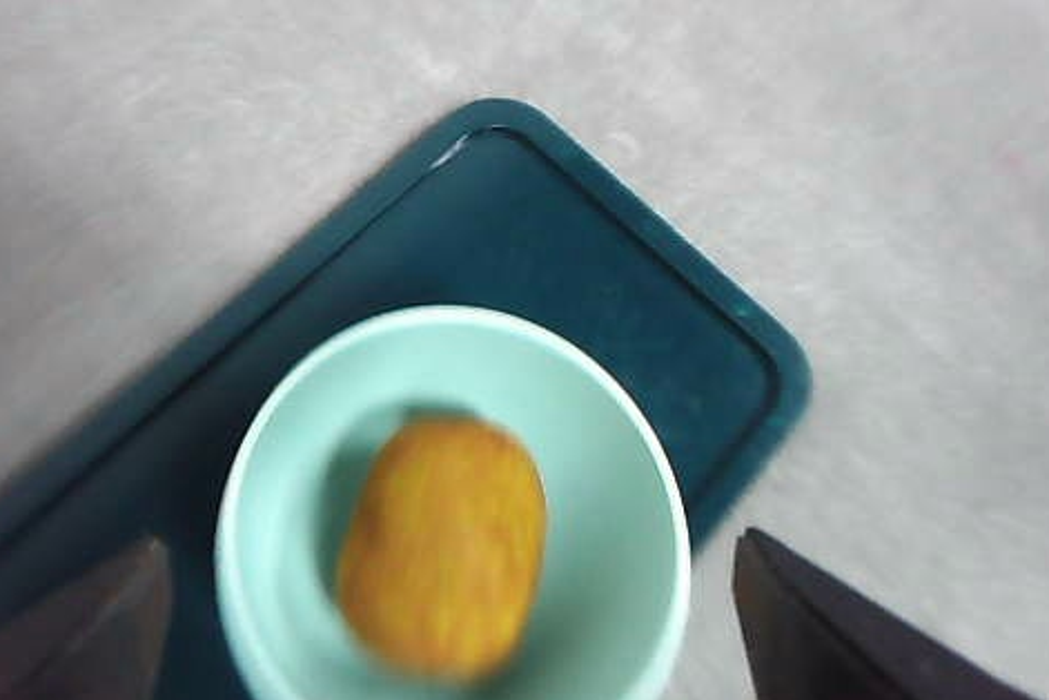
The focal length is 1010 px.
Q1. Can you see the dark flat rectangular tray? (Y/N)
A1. Y.

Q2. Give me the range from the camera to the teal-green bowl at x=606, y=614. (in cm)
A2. 28.0 centimetres.

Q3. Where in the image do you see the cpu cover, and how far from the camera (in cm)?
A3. Cpu cover not visible.

